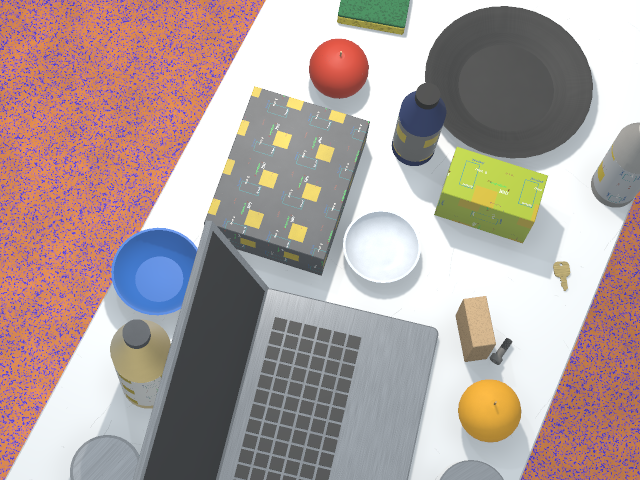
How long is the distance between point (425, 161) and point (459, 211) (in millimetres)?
95

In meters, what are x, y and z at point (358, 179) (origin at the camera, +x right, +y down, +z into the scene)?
(0.051, -0.079, 1.786)

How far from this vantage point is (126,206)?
248.8cm

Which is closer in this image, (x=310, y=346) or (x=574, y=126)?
(x=310, y=346)

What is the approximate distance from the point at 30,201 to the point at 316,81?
34.86 inches

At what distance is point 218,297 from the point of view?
1.574m

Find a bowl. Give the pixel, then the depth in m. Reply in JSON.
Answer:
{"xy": [381, 246], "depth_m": 1.751}

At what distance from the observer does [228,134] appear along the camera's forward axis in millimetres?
1798

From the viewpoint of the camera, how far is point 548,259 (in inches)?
69.32

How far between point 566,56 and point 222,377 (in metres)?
0.654

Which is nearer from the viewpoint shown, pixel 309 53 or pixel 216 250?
pixel 216 250

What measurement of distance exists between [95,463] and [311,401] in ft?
0.887

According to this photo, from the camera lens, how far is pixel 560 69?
184.6 centimetres

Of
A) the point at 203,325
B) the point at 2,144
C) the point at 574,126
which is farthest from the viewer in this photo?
the point at 2,144

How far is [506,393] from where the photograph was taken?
1.629 meters

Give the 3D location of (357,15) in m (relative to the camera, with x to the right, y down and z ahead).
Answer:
(0.051, -0.304, 1.841)

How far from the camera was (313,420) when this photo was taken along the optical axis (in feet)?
5.444

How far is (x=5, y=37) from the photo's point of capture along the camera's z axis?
259.3 centimetres
